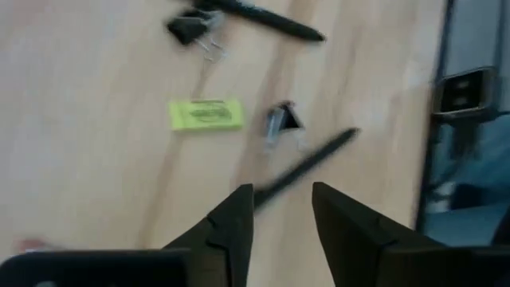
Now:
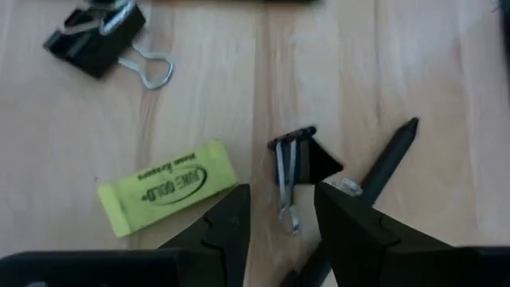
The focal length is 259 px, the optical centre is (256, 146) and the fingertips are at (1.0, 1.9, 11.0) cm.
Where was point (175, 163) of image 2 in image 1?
[213, 102]
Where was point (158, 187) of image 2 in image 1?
[201, 110]
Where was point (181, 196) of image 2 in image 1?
[212, 120]
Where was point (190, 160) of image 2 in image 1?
[221, 103]
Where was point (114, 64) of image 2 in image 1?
[195, 42]
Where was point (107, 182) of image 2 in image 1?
[174, 100]
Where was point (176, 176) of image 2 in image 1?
[212, 109]
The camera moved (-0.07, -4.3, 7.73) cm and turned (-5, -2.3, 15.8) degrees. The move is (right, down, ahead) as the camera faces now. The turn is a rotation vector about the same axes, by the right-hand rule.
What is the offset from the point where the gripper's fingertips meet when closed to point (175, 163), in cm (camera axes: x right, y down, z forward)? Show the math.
In image 1: (213, 102)
Lens distortion: small
Corrected for the turn = (213, 102) rotated by (5, 2.3, -15.8) degrees = (209, 91)
Parallax in y = 91 - 163 = -72 px
Pixels from centre = 91 - 146 = -55 px
Depth = (focal length × move down - pixels from centre × move ahead) / parallax = (259 × (-4.3) - (-55) × 7.73) / (-72) = (-1113.7 - (-425.15)) / (-72) = -688.55 / (-72) = 9.6 cm
Right of the camera = (x - centre x) × depth / focal length = (175 - 256) × 9.6 / 259 = -3.0 cm
Down from the camera = (y - centre y) × depth / focal length = (163 - 146) × 9.6 / 259 = 0.6 cm
Offset = (right, down, depth) - fingertips = (-3.0, 0.6, 9.6) - (1.0, 1.9, 11.0) = (-4.0, -1.3, -1.4) cm
If I closed now, would that point be between the fingertips? maybe
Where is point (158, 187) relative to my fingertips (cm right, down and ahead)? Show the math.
In image 1: (201, 110)
Lens distortion: small
Corrected for the turn = (201, 110) rotated by (5, 2.3, -15.8) degrees = (200, 102)
Parallax in y = 102 - 187 = -85 px
Pixels from centre = 102 - 146 = -44 px
Depth = (focal length × move down - pixels from centre × move ahead) / parallax = (259 × (-4.3) - (-44) × 7.73) / (-85) = (-1113.7 - (-340.12)) / (-85) = -773.58 / (-85) = 9.1 cm
Right of the camera = (x - centre x) × depth / focal length = (158 - 256) × 9.1 / 259 = -3.4 cm
Down from the camera = (y - centre y) × depth / focal length = (187 - 146) × 9.1 / 259 = 1.4 cm
Offset = (right, down, depth) - fingertips = (-3.4, 1.4, 9.1) - (1.0, 1.9, 11.0) = (-4.4, -0.5, -1.9) cm
If I closed now, would that point be between the fingertips? maybe
